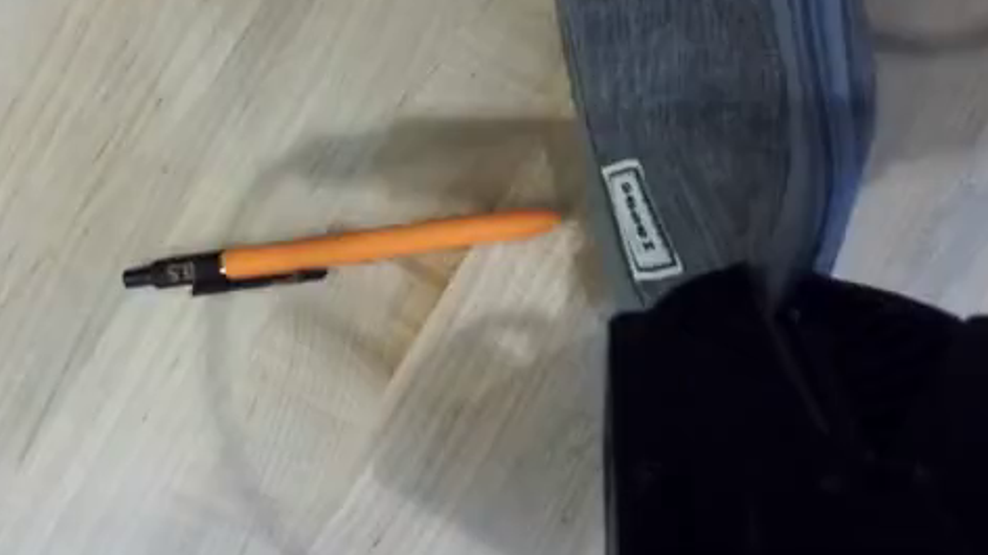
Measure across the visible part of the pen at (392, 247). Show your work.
Physical size ≈ 14.5 cm
Opposite edges: (124, 284), (556, 225)
Size in the image = √((556 - 124)² + (284 - 225)²) = 436 px
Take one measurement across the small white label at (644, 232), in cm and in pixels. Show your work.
Physical size ≈ 3.8 cm
Opposite edges: (621, 161), (659, 276)
Size in the image = √((659 - 621)² + (276 - 161)²) = 121 px
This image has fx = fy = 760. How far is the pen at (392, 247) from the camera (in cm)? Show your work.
Depth = focal length × physical size / size in the image = 760 × 14.5 / 436 = 25.3 cm
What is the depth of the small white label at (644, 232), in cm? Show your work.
Depth = focal length × physical size / size in the image = 760 × 3.8 / 121 = 23.9 cm
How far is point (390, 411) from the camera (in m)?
0.267
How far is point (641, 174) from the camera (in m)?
0.234
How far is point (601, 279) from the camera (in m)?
0.271
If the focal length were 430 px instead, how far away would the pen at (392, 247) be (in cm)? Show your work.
Depth = focal length × physical size / size in the image = 430 × 14.5 / 436 = 14.3 cm
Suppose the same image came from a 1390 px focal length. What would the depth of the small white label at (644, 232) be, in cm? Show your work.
Depth = focal length × physical size / size in the image = 1390 × 3.8 / 121 = 43.7 cm
